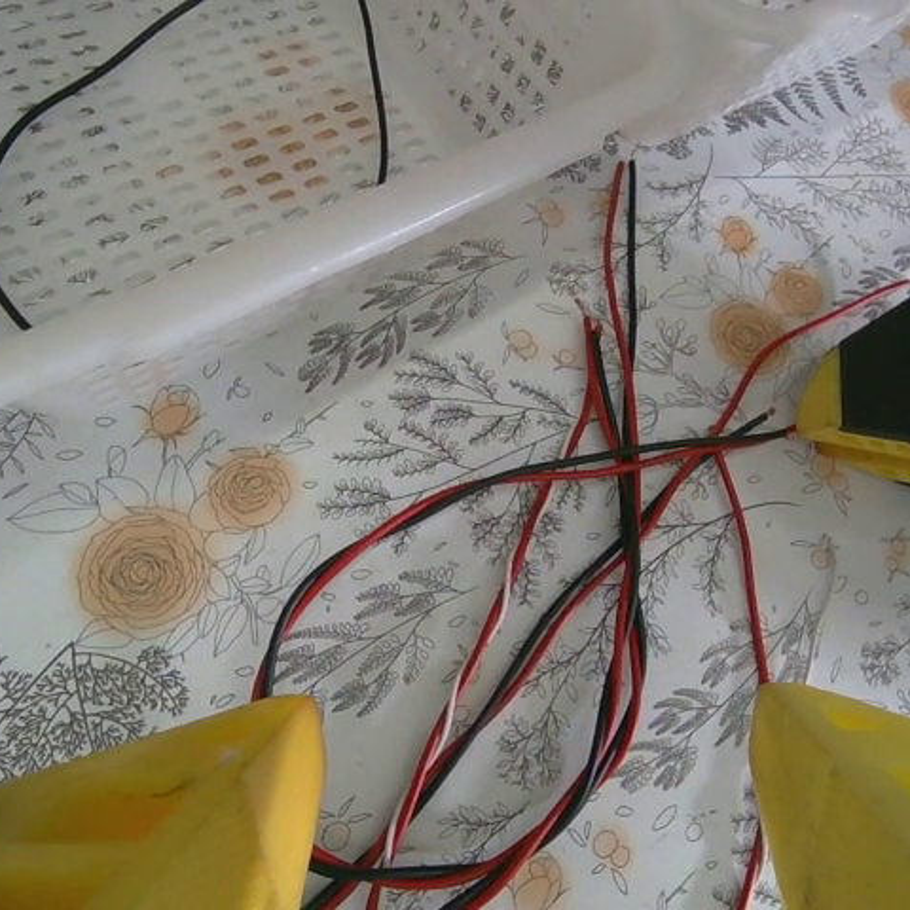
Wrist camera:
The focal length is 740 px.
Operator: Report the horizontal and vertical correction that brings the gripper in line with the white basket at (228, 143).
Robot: Left: 122 millimetres and up: 56 millimetres
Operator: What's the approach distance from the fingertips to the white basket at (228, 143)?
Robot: 251 millimetres
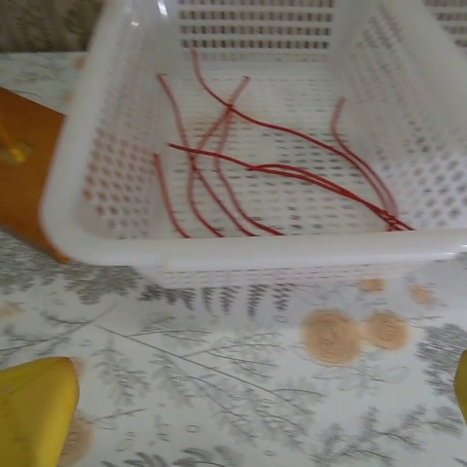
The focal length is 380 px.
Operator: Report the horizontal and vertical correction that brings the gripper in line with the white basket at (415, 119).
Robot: Right: 124 millimetres and up: 23 millimetres
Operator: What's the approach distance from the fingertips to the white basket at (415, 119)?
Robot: 243 millimetres
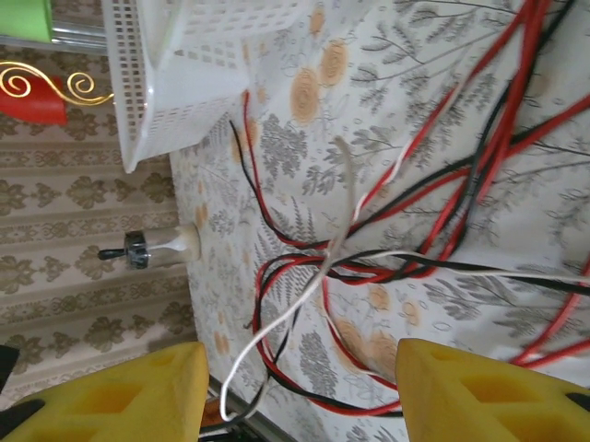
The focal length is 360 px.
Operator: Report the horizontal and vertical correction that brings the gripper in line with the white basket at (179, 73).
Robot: Left: 95 millimetres and up: 58 millimetres
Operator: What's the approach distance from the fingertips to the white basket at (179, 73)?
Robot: 245 millimetres
